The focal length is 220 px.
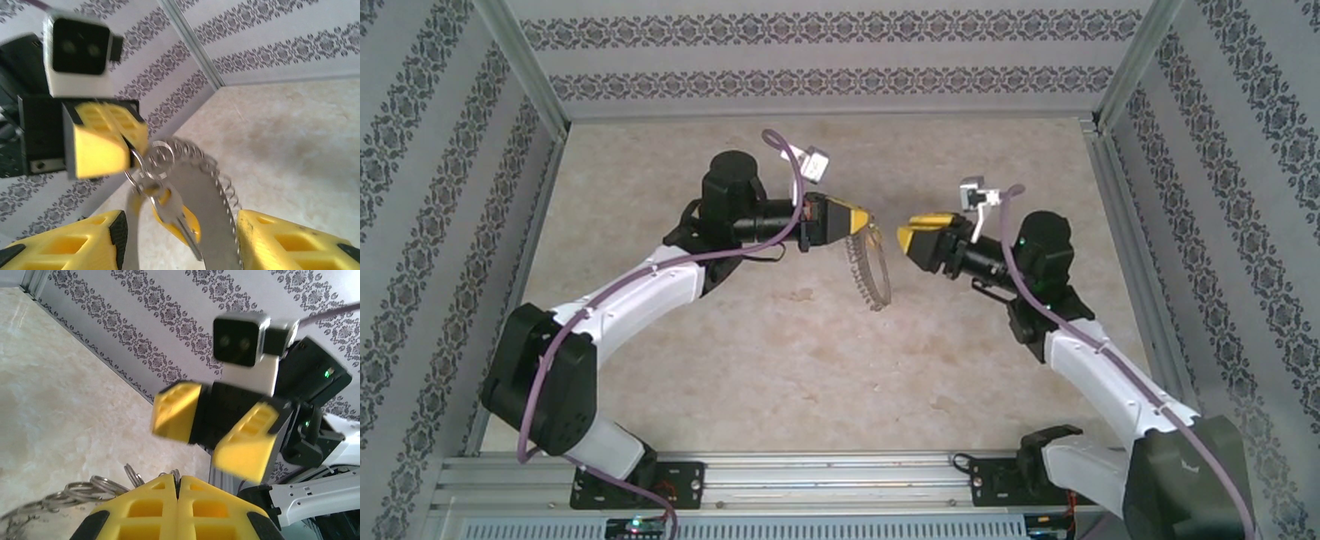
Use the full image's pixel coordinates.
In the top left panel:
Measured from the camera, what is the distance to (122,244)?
9.0 cm

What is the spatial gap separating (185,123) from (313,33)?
0.479m

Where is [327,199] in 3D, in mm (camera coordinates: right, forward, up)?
(216, 322, -91)

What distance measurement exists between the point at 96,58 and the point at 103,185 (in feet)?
2.262

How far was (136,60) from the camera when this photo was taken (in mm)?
779

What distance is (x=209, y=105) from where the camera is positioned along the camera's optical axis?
0.823 m

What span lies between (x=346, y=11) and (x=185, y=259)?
56.3 centimetres

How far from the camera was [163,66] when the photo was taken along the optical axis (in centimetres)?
82.5

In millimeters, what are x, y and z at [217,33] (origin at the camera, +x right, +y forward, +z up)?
(123, 741, 350)

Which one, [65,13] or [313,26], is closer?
[65,13]

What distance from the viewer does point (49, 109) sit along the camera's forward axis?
16.8cm

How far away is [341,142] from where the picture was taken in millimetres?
377

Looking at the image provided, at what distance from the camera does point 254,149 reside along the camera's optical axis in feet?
1.634

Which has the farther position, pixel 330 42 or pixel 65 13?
pixel 330 42

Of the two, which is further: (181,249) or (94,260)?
(181,249)

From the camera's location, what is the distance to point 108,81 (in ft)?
0.639

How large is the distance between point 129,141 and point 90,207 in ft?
2.448
